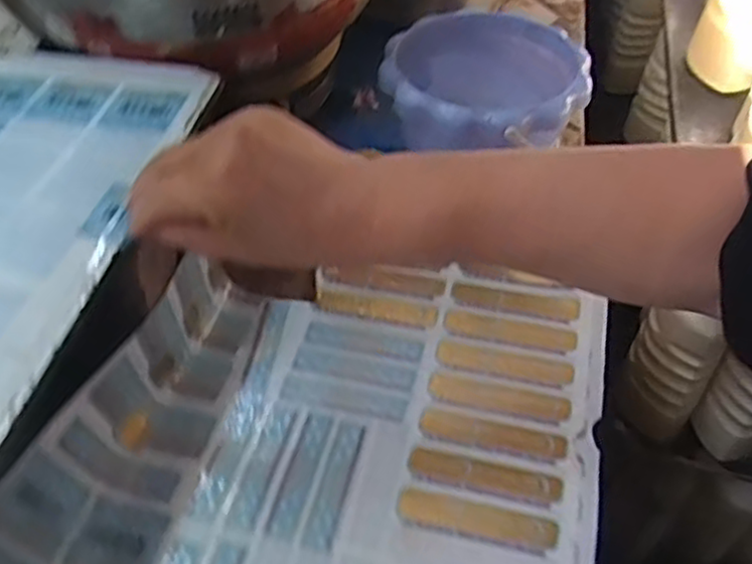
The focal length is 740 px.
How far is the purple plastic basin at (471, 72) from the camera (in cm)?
57.4
